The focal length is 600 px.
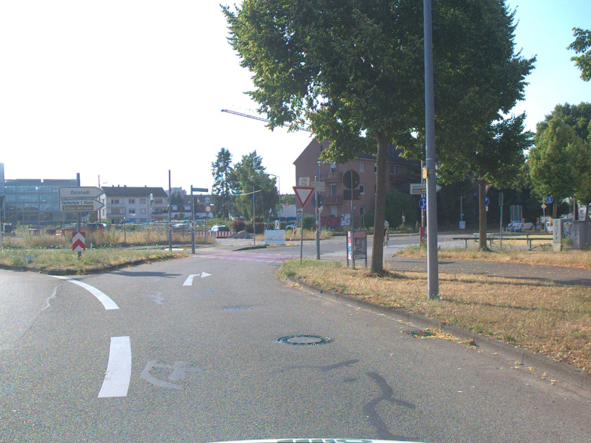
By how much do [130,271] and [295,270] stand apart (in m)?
6.25

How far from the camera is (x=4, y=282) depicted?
16689mm

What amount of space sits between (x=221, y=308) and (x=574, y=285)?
7.30 m

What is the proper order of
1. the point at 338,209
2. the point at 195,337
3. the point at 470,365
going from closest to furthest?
1. the point at 470,365
2. the point at 195,337
3. the point at 338,209

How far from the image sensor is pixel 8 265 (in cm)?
2380

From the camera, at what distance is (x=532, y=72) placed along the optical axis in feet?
45.8

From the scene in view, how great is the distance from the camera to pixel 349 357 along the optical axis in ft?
22.6

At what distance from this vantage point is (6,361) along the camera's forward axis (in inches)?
267

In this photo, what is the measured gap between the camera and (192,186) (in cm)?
3302

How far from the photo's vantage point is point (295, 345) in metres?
7.55

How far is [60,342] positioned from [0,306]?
4.52m

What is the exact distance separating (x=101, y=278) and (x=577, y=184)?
52.3m

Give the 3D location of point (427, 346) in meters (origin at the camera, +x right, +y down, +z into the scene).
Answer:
(1.65, 1.49, 7.50)

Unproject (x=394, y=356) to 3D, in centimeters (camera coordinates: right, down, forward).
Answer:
(115, 149, 691)

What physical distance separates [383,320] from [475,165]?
756 inches

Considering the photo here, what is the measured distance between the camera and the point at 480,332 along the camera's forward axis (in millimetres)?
7791

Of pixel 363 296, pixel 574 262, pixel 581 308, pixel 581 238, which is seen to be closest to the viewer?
pixel 581 308

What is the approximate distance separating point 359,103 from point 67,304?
7.15 metres

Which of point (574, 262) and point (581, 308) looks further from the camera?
point (574, 262)

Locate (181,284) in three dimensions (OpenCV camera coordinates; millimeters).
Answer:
(-3071, 1608, 16114)

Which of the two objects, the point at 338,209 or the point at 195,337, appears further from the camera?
the point at 338,209

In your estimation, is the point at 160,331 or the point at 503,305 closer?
the point at 160,331

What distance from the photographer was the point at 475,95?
12900 mm
